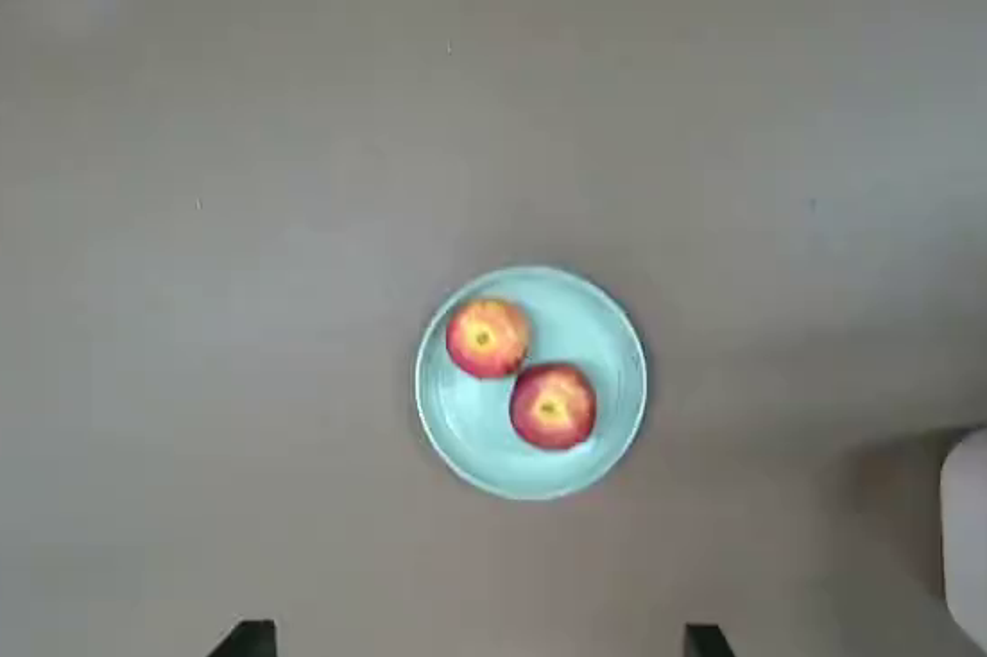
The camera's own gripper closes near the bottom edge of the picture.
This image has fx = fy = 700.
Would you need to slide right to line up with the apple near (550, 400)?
yes
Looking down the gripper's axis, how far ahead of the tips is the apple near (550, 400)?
15.9 inches
